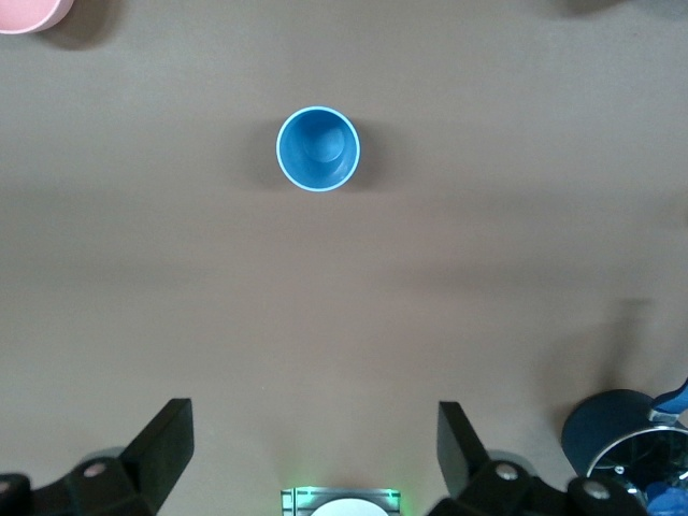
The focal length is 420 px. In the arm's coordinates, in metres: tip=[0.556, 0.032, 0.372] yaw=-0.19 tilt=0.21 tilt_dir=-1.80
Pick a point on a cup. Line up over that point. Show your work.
Cup: pixel (318, 145)
Spot straight below the gripper: (337, 211)
Offset right in the picture ~ -0.021 m
Offset up in the picture ~ 0.081 m
Picture right, in the arm's axes = (cos(yaw), sin(yaw)) = (cos(-0.19), sin(-0.19)) = (0.982, -0.189)
Picture up, in the arm's axes = (-sin(yaw), cos(yaw)) = (0.189, 0.982)
Move = offset right * picture right + offset up * picture up = -0.021 * (0.982, -0.189) + 0.081 * (0.189, 0.982) = (-0.005, 0.084) m
New position = tip + move = (0.556, 0.032) + (-0.005, 0.084) = (0.551, 0.116) m
Length of the move = sqrt((-0.005)**2 + 0.084**2) = 0.084 m
Already lined up (within 0.02 m)? 0.084 >= 0.02, so no
